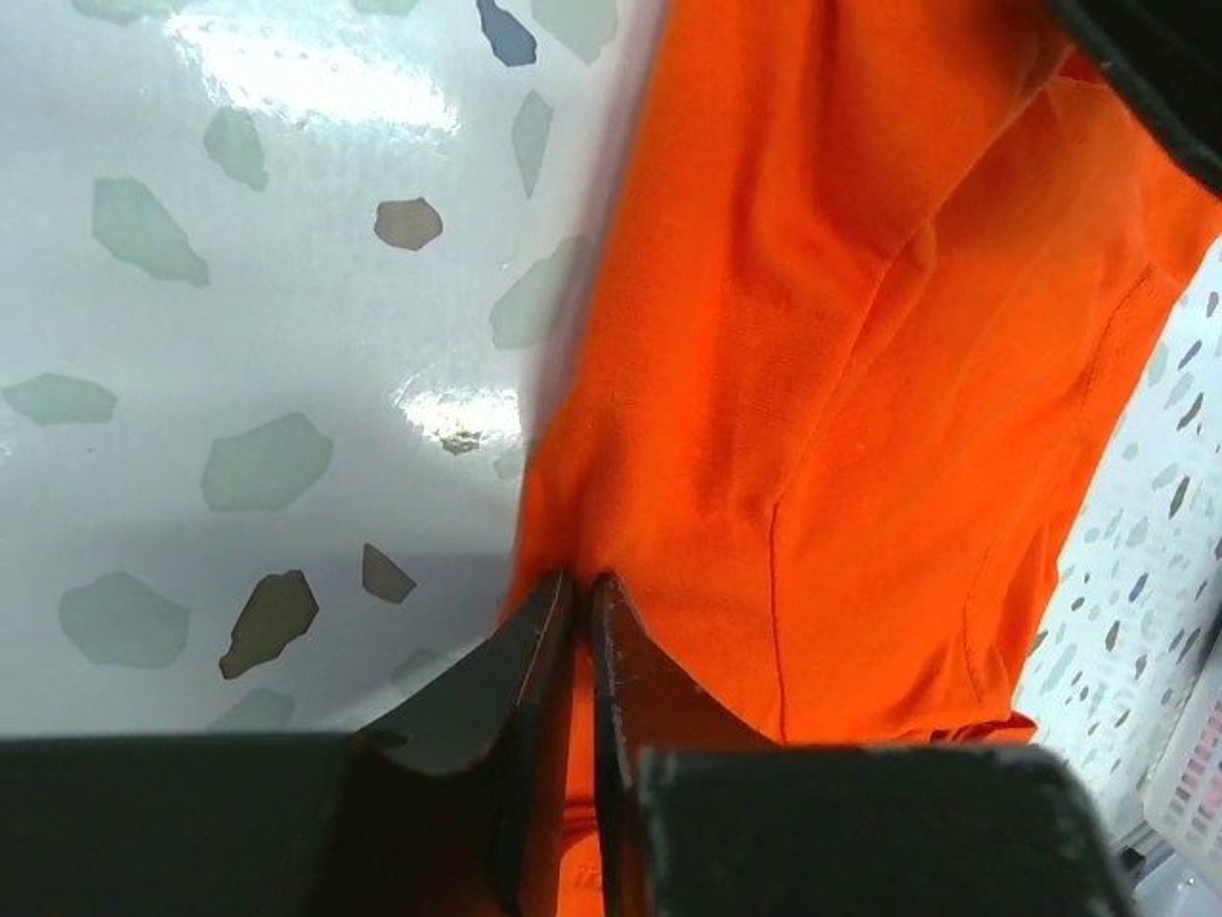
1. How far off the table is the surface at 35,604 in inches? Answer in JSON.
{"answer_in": 0}
